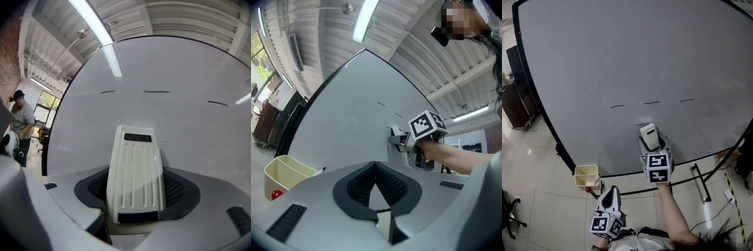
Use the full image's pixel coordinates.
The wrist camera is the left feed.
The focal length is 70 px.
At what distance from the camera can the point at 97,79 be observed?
20.1 centimetres

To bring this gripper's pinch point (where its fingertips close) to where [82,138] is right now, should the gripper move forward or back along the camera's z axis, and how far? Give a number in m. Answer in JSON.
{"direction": "forward", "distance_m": 0.047}

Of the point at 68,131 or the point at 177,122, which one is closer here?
the point at 177,122

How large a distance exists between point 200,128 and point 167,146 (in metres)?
0.063

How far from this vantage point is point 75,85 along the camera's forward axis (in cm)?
25.2

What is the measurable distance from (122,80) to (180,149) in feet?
0.594

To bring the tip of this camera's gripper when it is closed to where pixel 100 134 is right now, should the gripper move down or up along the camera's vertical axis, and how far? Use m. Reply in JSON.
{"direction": "up", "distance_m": 0.036}

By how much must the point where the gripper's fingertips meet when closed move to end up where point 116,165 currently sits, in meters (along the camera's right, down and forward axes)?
(-0.018, -0.013, -0.038)

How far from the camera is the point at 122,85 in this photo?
15.5 cm

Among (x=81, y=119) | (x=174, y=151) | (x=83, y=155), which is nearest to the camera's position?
(x=174, y=151)

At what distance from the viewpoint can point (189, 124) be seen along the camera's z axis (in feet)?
0.292

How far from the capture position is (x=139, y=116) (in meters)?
0.123

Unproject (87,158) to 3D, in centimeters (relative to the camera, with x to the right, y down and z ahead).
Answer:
(-7.5, 6.5, 13.5)

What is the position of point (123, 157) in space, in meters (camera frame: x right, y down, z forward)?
(-0.003, 0.033, 0.072)

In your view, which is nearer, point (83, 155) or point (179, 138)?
point (179, 138)

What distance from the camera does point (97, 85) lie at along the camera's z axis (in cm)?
19.1

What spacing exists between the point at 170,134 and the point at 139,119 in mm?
54

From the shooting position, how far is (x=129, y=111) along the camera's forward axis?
132 millimetres

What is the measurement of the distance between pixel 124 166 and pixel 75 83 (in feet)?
1.171

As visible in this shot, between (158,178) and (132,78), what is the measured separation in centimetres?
18.8

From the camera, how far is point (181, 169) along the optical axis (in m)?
0.090

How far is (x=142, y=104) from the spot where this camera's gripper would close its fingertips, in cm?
9.4

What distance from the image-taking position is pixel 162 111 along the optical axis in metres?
0.111

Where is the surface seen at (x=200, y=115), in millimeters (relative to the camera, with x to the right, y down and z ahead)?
(122, -17, 84)

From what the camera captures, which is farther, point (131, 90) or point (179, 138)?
point (131, 90)

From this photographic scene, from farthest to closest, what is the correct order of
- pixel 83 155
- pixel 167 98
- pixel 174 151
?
1. pixel 83 155
2. pixel 167 98
3. pixel 174 151

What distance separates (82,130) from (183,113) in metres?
0.207
